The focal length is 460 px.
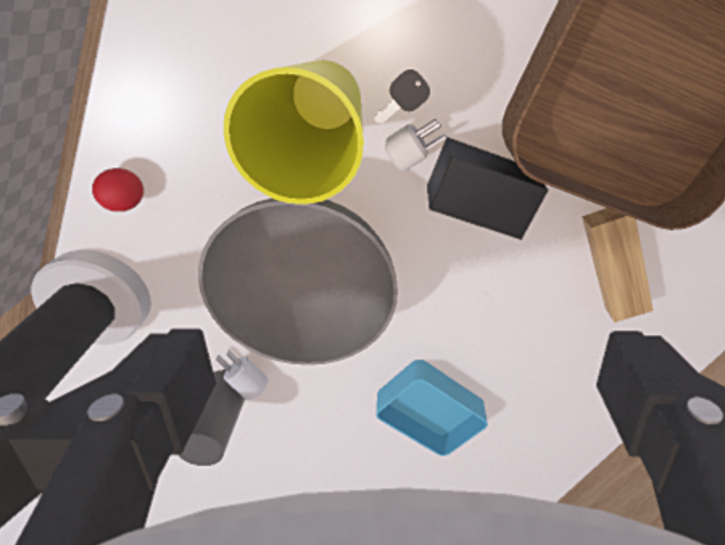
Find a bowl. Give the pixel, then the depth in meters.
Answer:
(298, 281), 0.412 meters

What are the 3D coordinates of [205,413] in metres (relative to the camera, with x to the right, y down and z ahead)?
(-0.136, 0.122, 0.439)

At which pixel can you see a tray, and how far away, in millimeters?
(659, 84), 296 millimeters

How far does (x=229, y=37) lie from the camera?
1.022 feet

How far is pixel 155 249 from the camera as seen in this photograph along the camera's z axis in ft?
1.351

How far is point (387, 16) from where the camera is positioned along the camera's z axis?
0.294 meters

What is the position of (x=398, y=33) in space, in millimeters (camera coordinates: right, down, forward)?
(25, -163, 298)

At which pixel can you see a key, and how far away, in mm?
(405,94), 317 mm

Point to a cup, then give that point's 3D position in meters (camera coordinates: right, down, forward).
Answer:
(297,131), at (-0.044, -0.098, 0.316)

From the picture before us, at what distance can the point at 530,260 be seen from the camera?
0.386m

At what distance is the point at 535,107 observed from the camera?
31.3 centimetres

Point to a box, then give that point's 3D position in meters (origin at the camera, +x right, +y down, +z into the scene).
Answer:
(484, 189), at (0.084, -0.058, 0.305)

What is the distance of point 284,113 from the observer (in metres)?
0.309

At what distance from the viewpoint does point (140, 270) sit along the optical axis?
0.425 m

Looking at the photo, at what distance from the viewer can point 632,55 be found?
287 millimetres

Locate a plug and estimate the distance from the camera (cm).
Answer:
(411,145), 31.0 cm

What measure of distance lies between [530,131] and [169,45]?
0.859 feet
